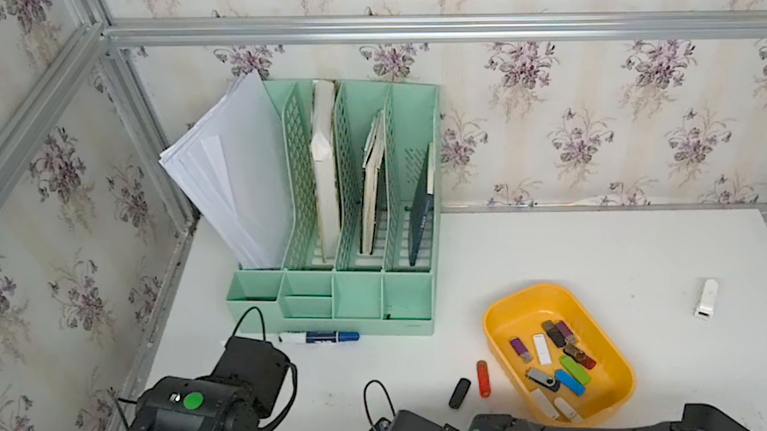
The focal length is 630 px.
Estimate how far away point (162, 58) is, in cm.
101.2
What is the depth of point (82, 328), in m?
0.94
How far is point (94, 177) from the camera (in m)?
0.97
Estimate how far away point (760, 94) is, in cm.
109.6
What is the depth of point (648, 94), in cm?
109.8
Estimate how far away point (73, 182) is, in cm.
93.0
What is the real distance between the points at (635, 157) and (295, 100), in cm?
63.1
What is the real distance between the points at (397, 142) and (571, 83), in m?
0.33
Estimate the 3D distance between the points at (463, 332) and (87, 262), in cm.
59.4
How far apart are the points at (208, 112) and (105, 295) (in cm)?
33.7
